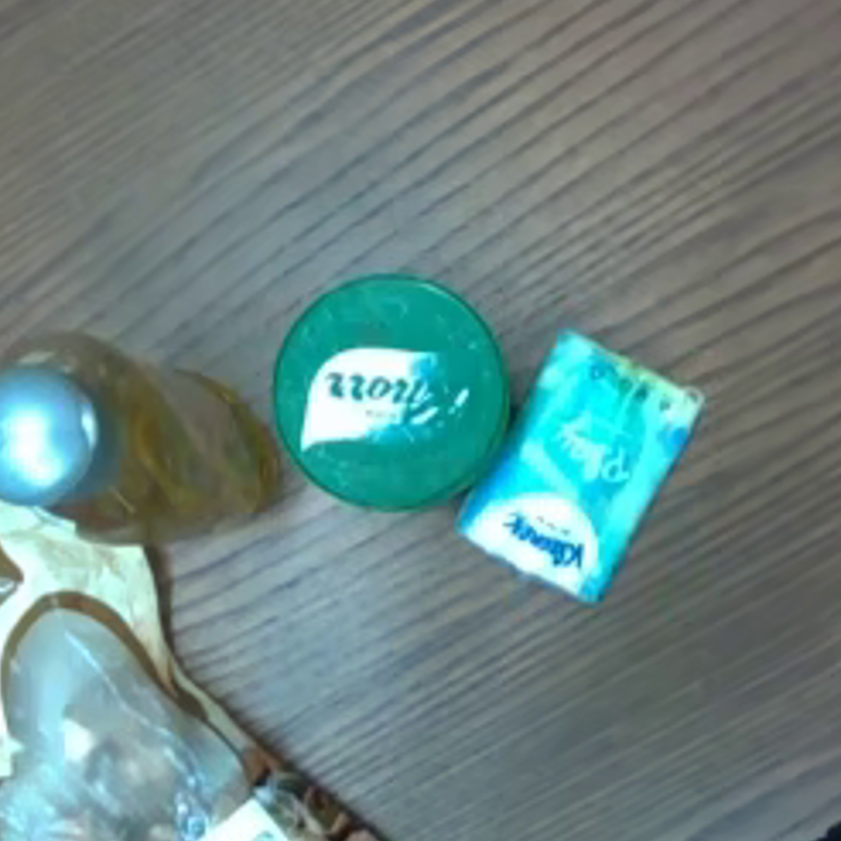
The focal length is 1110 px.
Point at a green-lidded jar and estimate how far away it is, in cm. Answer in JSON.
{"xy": [394, 391], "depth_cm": 29.9}
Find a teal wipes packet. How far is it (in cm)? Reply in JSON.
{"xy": [562, 500], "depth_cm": 35.1}
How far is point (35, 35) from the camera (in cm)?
41.4
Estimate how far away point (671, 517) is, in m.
0.37
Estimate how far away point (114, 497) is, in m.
0.26
